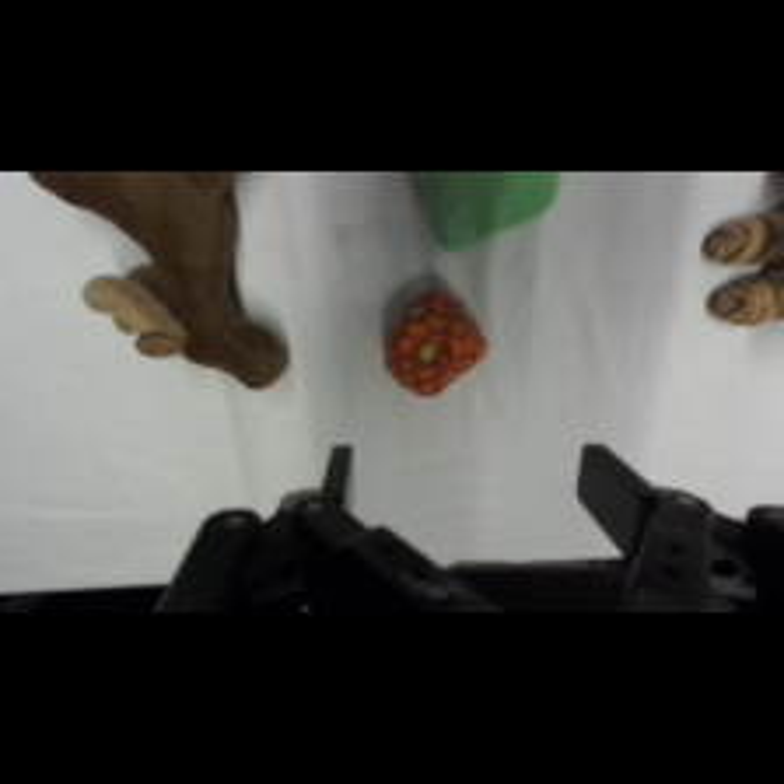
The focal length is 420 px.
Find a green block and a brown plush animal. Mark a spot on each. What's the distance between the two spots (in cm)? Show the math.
Green block: at (463, 208), depth ≈ 24.7 cm
Brown plush animal: at (187, 299), depth ≈ 25.5 cm
Difference across the image ≈ 17.3 cm
Depth difference = 25.5 − 24.7 = 0.8 cm
Straight-line distance = √(difference across the image² + depth difference²) = √(17.3² + 0.8²) = 17.3 cm
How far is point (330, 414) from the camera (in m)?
0.336
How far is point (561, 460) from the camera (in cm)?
34.8
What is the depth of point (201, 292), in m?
0.256
